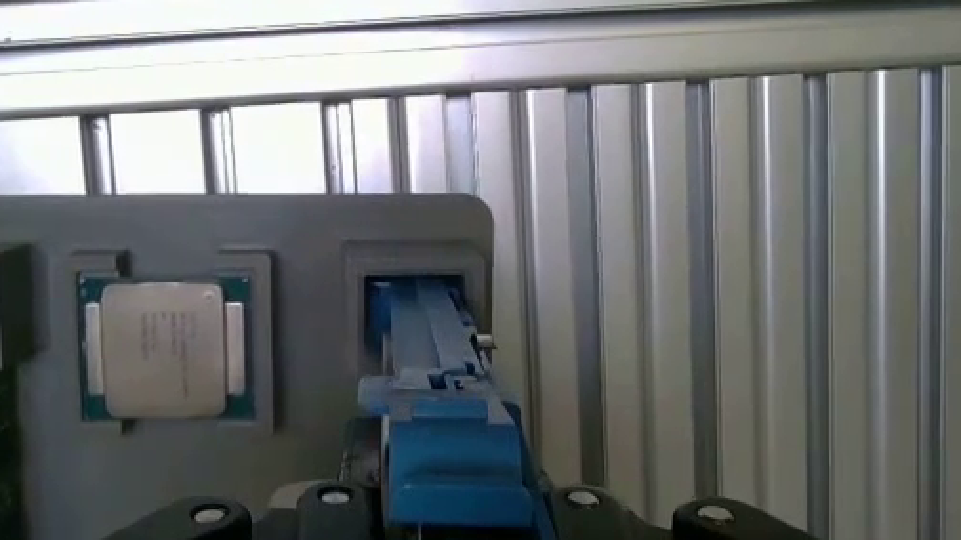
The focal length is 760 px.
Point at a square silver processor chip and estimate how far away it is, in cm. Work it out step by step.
Position in the image: (164, 329)
Endpoints: (163, 283), (163, 416)
Size in the image = 416 - 283 = 133 px
Actual size ~ 4.1 cm
Distance from the camera = focal length * actual size / size in the image = 760 * 4.1 / 133 = 23.4 cm
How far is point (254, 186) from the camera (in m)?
0.249
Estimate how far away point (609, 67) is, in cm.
25.1
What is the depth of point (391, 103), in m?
0.250
